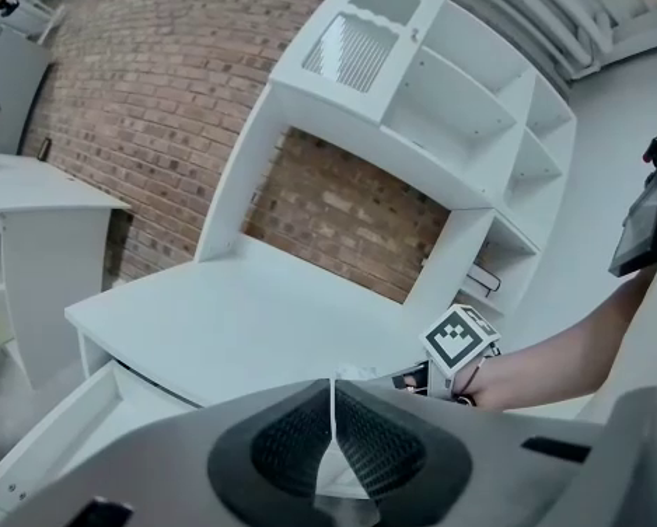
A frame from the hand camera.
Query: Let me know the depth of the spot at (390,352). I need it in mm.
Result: About 534 millimetres
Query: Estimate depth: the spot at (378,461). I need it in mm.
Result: About 62 millimetres
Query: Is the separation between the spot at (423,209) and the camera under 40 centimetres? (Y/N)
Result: N
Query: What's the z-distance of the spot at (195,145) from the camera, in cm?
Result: About 74.7 centimetres
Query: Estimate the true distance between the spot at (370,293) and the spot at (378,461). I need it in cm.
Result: About 75.6 centimetres
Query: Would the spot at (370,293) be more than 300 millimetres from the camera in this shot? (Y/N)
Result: Y
